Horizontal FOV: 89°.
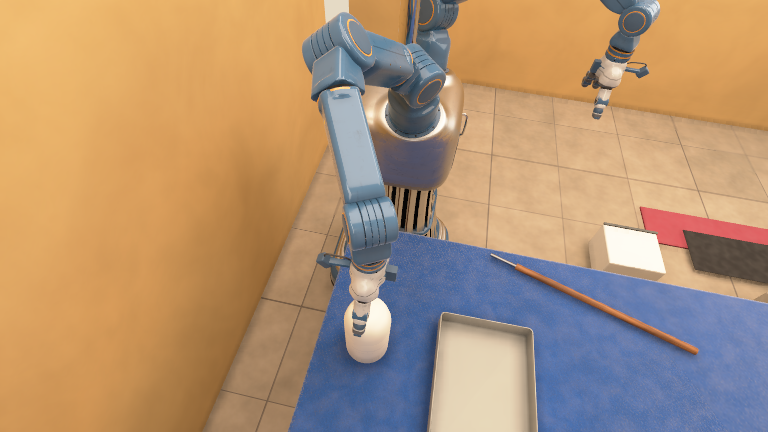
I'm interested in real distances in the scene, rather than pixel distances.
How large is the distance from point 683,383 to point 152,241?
1.410 metres

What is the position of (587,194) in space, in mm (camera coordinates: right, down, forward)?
(1216, -129, 2356)

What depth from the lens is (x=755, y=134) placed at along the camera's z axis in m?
2.768

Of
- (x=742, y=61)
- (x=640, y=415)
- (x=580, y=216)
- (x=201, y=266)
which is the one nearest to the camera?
(x=640, y=415)

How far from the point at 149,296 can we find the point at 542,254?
5.874 ft

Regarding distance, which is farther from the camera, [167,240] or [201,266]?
[201,266]

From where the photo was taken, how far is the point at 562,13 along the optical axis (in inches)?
97.54

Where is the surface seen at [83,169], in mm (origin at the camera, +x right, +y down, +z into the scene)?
(-592, -92, 777)

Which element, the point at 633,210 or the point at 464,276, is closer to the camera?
the point at 464,276

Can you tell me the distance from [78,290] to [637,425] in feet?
4.242

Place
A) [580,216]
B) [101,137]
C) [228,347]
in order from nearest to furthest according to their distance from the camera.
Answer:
1. [101,137]
2. [228,347]
3. [580,216]

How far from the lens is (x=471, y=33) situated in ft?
8.830

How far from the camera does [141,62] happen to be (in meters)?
0.871

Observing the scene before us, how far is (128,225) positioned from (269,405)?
1003 mm

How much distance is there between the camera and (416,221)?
58.65 inches

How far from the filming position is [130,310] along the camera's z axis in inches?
38.93

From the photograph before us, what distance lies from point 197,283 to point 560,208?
1.928 meters

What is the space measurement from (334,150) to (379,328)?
0.460 m

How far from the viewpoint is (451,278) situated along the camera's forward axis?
3.801 feet

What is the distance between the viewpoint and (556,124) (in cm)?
274.1

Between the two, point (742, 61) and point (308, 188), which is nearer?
point (308, 188)

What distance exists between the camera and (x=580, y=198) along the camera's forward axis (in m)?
2.334

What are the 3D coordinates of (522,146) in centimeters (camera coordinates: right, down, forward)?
(91.0, -45.6, 258.9)
